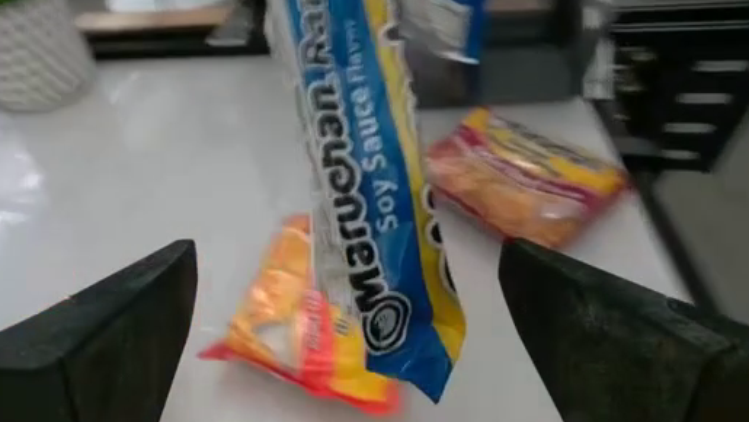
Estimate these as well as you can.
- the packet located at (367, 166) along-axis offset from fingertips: 31 mm
